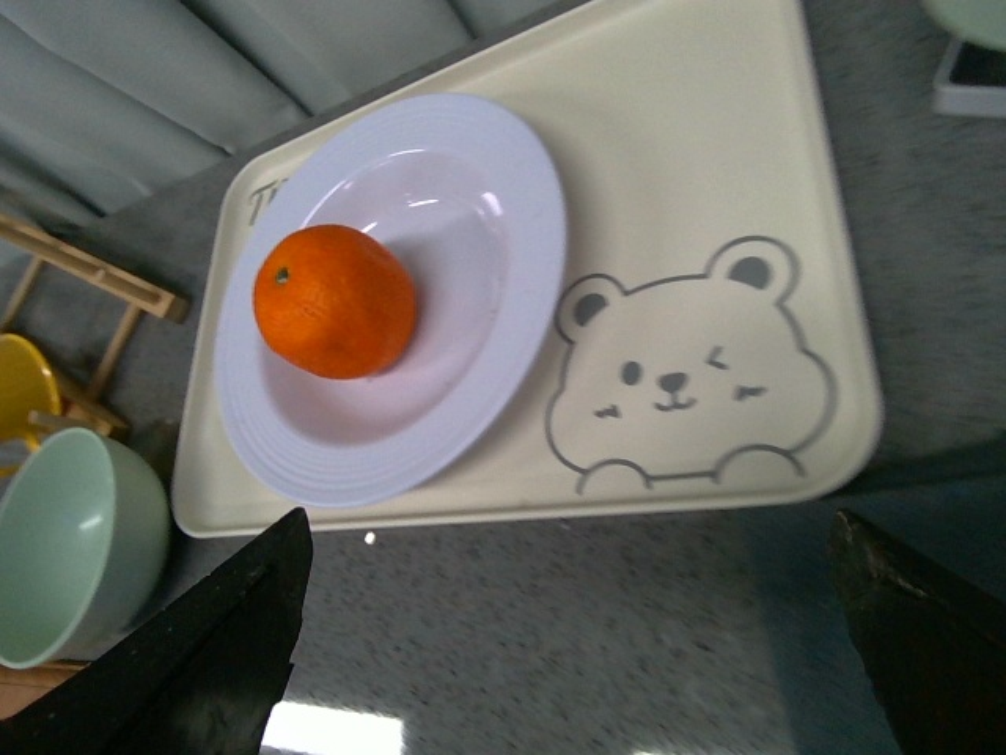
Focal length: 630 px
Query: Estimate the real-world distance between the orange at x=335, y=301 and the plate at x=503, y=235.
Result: 0.086 m
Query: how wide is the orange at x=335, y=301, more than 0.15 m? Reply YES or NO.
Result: NO
